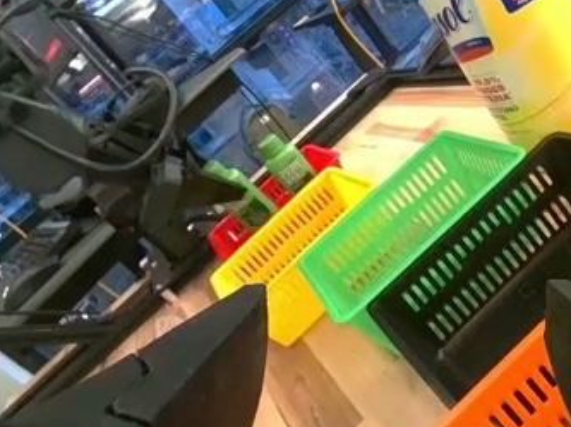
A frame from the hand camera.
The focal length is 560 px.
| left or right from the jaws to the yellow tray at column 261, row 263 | left |
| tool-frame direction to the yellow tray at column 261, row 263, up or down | down |
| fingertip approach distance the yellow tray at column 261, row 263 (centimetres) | 37.5 |
